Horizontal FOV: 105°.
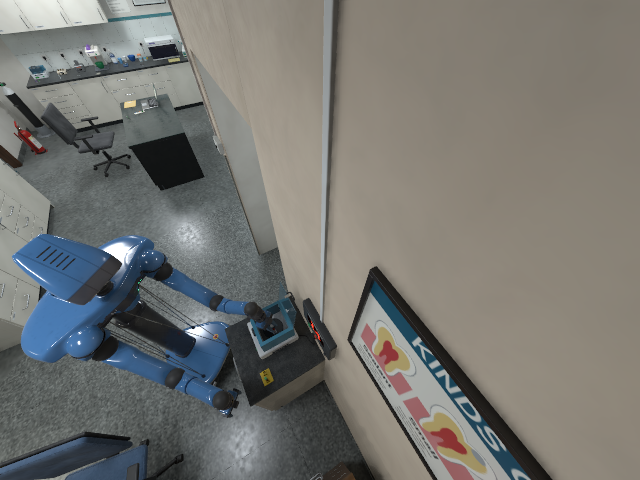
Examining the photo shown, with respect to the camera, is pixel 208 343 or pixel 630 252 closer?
pixel 630 252

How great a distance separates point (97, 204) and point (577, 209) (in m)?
4.855

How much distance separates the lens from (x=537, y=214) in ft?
0.615

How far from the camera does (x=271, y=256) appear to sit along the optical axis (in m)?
3.057

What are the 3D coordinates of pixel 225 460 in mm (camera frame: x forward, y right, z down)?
(1913, -732, 1708)

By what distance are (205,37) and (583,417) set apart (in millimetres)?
1347

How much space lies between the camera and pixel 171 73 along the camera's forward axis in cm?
478.3

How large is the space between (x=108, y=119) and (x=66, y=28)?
137.9cm

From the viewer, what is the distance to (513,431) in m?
0.306

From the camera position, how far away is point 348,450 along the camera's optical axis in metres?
1.952

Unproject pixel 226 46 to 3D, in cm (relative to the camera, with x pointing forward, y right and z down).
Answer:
(73.8, -27.9, -57.8)

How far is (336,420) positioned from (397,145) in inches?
94.82

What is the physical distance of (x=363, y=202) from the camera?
0.403 metres

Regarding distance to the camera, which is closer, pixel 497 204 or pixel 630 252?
pixel 630 252

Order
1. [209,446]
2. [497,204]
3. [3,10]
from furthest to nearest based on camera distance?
[3,10], [209,446], [497,204]

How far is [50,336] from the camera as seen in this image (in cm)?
103.3

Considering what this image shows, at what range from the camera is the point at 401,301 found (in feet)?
1.339

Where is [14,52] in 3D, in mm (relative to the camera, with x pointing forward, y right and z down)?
(4045, -5002, -3070)

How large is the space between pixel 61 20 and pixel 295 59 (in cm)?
614.5

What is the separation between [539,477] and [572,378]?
16.7cm

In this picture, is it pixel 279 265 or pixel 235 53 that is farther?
pixel 279 265

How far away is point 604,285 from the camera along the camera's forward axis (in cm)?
16.9

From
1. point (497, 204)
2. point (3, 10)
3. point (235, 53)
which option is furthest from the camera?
point (3, 10)
